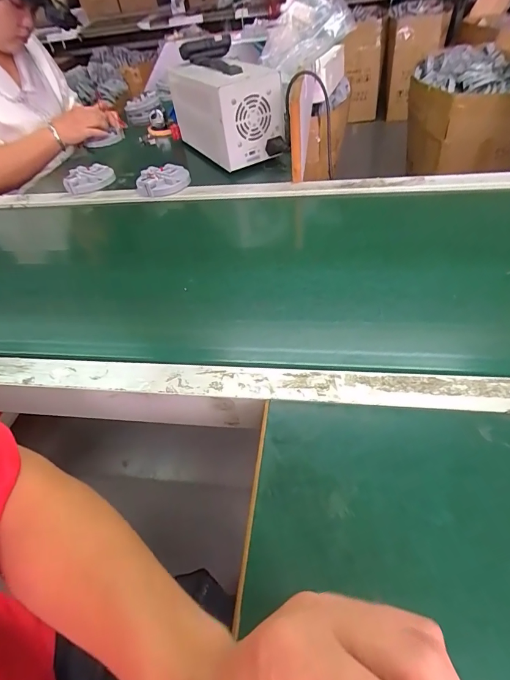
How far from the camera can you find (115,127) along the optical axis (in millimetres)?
1001

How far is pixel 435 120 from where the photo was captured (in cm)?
158.7

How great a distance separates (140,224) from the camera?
80.7 centimetres

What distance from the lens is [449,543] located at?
270 millimetres

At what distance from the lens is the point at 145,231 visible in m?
0.828

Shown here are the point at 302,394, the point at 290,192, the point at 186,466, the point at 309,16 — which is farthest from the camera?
the point at 186,466

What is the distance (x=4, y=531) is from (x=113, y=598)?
3.61 inches

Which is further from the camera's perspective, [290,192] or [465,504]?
[290,192]

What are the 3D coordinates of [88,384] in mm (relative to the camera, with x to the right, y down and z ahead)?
(-182, 48, 413)

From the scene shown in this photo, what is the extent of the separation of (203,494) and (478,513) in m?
0.927

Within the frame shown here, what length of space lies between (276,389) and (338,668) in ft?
0.847

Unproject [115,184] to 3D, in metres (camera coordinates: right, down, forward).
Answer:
(-0.293, -0.328, 0.795)

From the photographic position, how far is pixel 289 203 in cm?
72.1

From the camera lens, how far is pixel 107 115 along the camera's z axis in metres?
1.003

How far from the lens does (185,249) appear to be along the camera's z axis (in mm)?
879

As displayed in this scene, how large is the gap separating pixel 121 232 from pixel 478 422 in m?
0.772

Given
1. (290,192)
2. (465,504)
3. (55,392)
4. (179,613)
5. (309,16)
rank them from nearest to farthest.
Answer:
(179,613), (465,504), (55,392), (290,192), (309,16)

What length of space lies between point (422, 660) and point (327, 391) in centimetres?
25.0

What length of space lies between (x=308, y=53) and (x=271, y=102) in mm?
162

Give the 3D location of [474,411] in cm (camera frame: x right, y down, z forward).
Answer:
(19.6, 6.4, 33.7)

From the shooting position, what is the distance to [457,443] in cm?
31.1

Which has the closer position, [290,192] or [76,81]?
[290,192]

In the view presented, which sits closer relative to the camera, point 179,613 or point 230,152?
point 179,613
